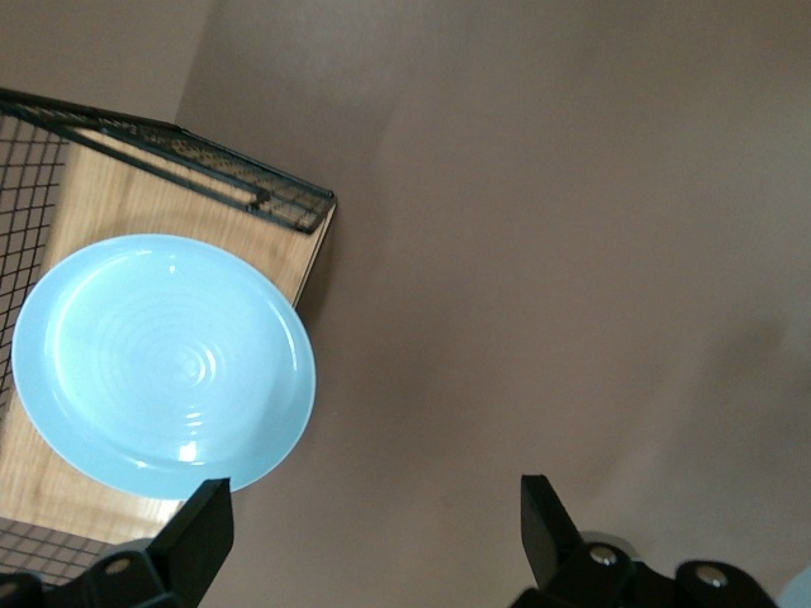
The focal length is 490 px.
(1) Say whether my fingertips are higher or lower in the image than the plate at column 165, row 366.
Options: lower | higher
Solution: lower
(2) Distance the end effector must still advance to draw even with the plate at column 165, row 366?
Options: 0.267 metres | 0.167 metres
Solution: 0.167 metres
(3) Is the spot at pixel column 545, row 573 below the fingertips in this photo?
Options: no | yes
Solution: yes
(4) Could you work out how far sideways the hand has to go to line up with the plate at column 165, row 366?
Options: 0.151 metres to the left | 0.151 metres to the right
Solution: 0.151 metres to the left
